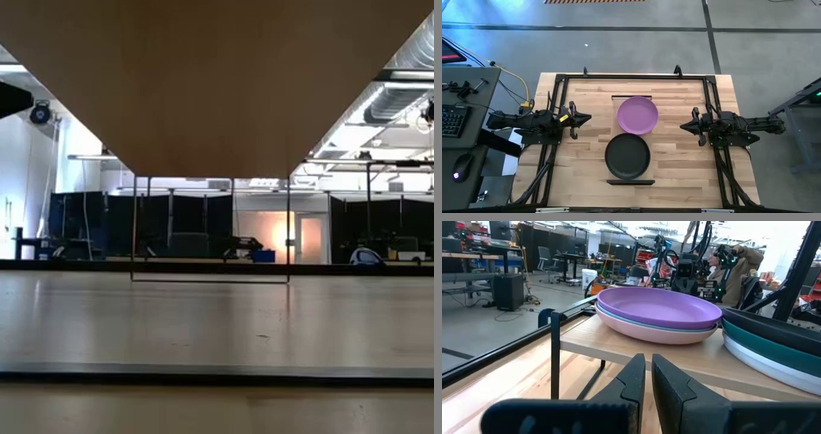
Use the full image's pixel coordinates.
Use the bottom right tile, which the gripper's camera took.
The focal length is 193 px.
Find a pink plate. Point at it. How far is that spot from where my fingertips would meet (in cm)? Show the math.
Where the fingertips would meet: pixel (650, 362), depth ≈ 11.0 cm
Pink plate: pixel (649, 333), depth ≈ 23.0 cm
Ahead = object depth - fingertip depth = 23.0 - 11.0 = 12.0 cm
Right of the fingertips ≈ 0.9 cm
Down from the fingertips ≈ -1.3 cm
Straight-line distance = sqrt(ahead^2 + right^2 + down^2) = sqrt(12.0^2 + 0.9^2 + (-1.3)^2) = 12.1 cm
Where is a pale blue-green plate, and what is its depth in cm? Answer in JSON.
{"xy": [637, 322], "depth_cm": 23.0}
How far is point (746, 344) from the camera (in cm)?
22.1
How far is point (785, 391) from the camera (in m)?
0.19
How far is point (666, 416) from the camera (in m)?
0.07
